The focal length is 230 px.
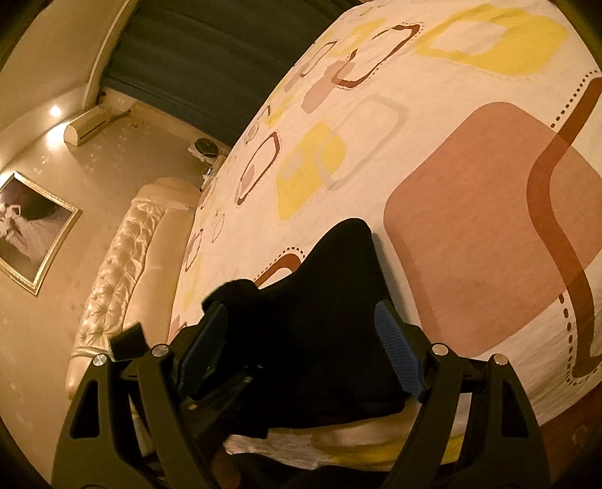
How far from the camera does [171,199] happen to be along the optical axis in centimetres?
163.8

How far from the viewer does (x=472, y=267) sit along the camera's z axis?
0.132m

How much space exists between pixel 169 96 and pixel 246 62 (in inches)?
43.69

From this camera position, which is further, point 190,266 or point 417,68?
point 190,266

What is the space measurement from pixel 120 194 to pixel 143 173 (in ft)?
1.426

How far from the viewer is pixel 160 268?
126.0 cm

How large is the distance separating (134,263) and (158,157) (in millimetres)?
1685

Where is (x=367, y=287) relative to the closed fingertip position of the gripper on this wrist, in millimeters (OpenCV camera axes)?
(50, -2, 44)

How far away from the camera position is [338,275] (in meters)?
0.195

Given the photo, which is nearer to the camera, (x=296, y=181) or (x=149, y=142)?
(x=296, y=181)

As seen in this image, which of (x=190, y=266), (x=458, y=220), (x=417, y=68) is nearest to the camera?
(x=458, y=220)

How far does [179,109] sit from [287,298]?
3.248 metres

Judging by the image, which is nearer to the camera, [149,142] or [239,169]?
[239,169]

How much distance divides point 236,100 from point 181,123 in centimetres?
87.7

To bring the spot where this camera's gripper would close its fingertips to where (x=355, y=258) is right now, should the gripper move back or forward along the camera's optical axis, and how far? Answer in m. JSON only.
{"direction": "forward", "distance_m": 0.060}

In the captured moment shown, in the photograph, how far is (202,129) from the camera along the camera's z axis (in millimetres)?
2666

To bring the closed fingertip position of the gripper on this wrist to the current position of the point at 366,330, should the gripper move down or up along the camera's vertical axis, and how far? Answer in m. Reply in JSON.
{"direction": "down", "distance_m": 0.030}

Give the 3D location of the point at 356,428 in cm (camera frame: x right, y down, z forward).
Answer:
(4.9, 16.4, 15.3)

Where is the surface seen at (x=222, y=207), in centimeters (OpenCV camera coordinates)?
(-32.9, -15.0, 92.6)

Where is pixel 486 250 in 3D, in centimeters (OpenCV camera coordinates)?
(13.3, 0.5, 12.7)

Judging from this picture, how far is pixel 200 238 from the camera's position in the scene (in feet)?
3.729

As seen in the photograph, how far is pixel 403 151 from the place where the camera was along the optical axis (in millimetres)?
228

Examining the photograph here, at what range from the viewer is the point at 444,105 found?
0.190 metres

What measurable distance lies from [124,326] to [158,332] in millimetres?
204

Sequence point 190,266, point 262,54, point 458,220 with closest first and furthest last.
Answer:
point 458,220, point 190,266, point 262,54

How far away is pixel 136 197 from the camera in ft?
5.102

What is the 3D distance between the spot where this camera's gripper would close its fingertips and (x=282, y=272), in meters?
0.217
